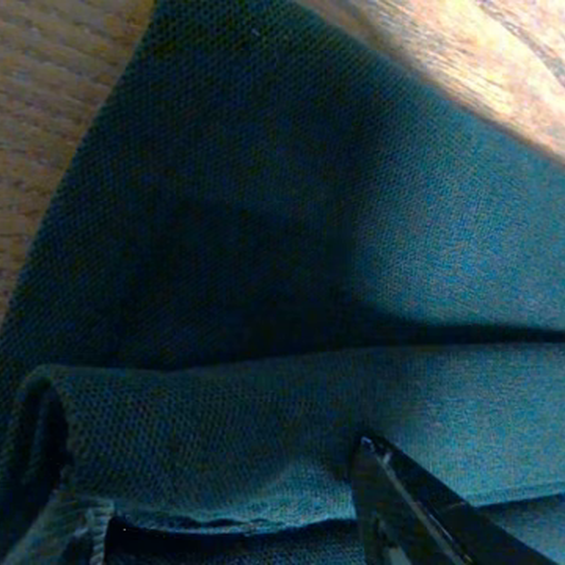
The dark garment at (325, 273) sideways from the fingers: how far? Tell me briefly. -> My estimate is 2.1cm to the right.
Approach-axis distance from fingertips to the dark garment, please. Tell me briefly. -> Roughly 2.5cm ahead of the tips.
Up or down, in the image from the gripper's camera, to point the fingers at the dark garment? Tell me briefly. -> Camera frame says up.
